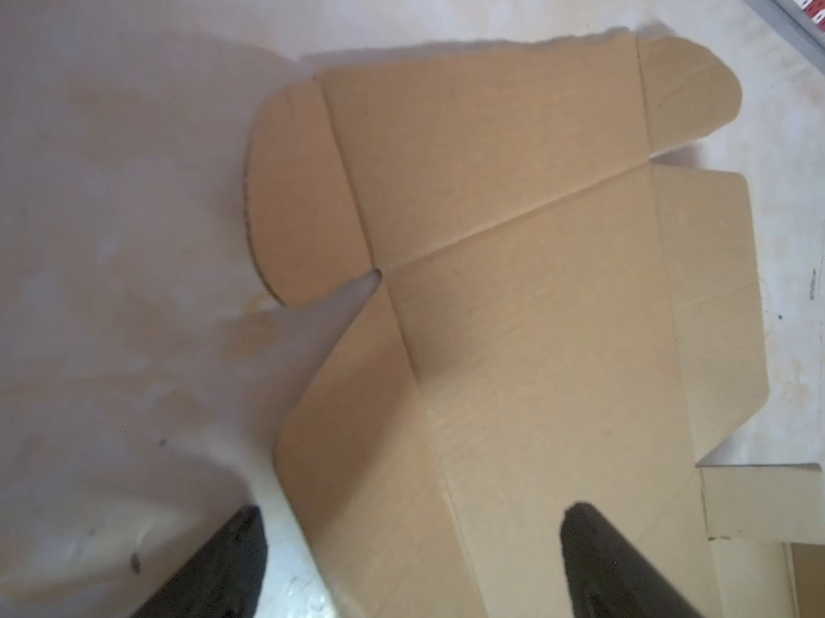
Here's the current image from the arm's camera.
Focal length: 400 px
Measured along the approach axis, the fingertips are short of the cardboard seen at (515, 319) by 5.8 centimetres.
With the gripper as reference, the cardboard seen at (515, 319) sits to the right.
Viewed through the wrist-mounted camera, the cardboard seen at (515, 319) is displaced vertically from the gripper's boresight by 2.1 centimetres up.
